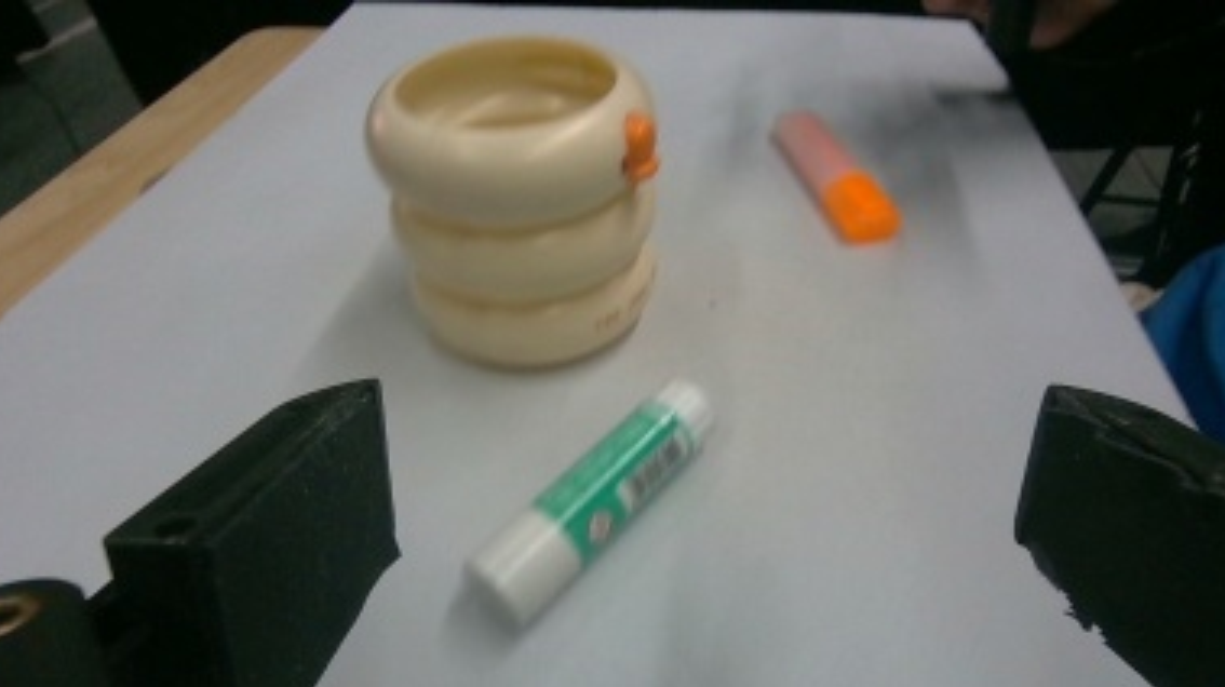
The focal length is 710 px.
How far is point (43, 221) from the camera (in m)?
0.40
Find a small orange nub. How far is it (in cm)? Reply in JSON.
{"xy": [640, 128], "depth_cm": 23.4}
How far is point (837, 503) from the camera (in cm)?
24.0
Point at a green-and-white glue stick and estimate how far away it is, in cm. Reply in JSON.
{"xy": [546, 546], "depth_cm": 20.5}
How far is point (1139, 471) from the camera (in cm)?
7.2
